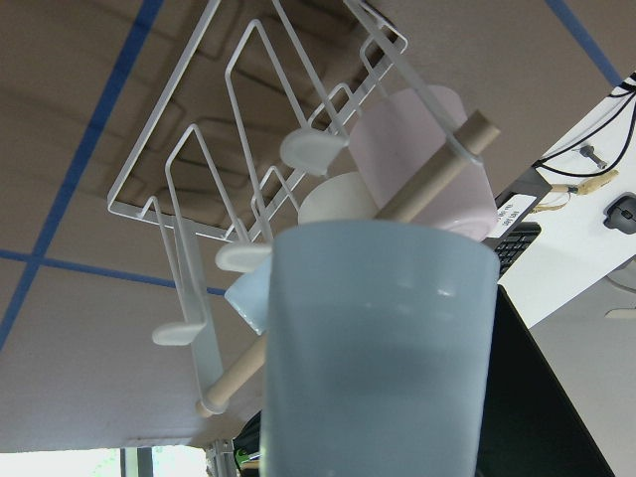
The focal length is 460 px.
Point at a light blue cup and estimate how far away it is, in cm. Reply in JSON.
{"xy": [383, 305], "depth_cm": 11.1}
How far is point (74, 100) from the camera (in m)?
0.303
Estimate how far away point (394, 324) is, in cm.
11.1
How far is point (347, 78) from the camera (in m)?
0.345
